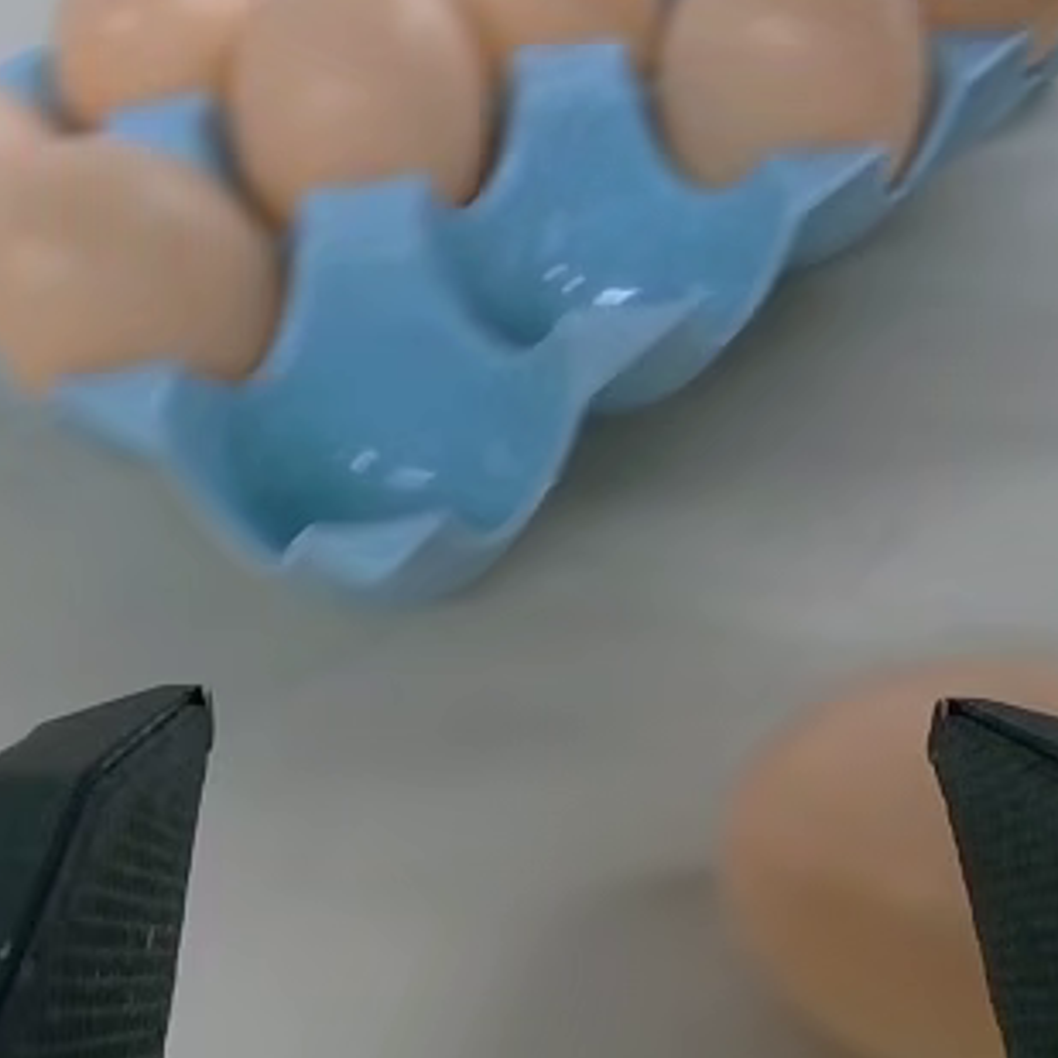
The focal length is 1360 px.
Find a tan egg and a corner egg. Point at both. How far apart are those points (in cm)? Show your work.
Tan egg: pixel (104, 255), depth ≈ 18.5 cm
Corner egg: pixel (361, 80), depth ≈ 20.0 cm
Difference in the image plane ≈ 4.5 cm
Depth difference = 20.0 − 18.5 = 1.5 cm
Straight-line distance = √(difference in the image plane² + depth difference²) = √(4.5² + 1.5²) = 4.7 cm
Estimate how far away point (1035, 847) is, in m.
0.09
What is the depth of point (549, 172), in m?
0.20
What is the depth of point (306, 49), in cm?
20.2
